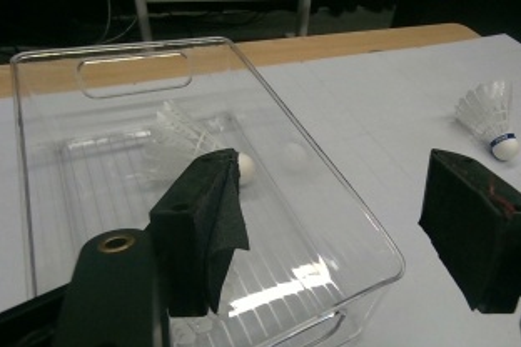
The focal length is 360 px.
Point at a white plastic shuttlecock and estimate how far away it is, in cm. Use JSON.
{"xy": [485, 104], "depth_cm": 37.8}
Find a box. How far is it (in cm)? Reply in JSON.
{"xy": [318, 269], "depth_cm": 26.3}
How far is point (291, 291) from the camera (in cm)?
24.8
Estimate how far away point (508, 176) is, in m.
0.37
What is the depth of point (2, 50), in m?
1.46
